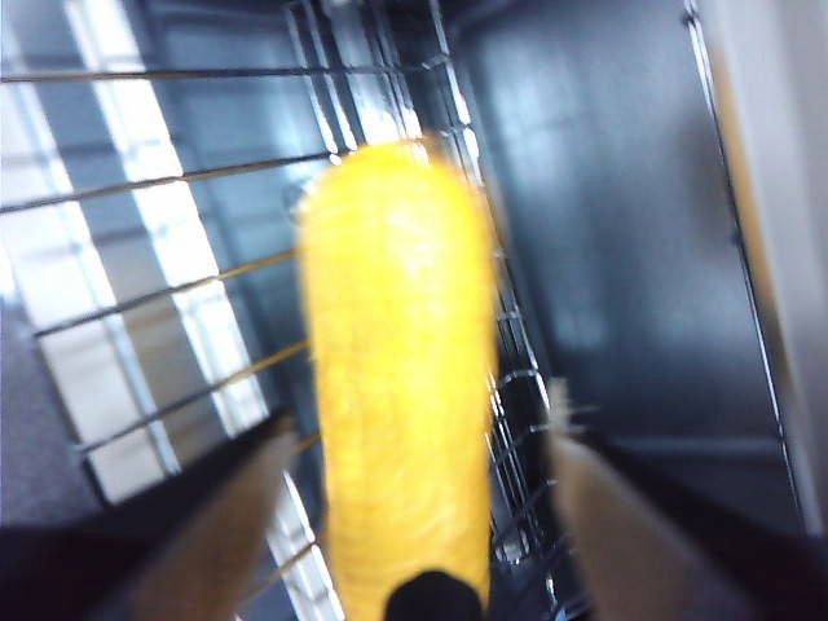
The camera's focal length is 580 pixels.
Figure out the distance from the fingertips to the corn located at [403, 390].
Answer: Around 10 millimeters
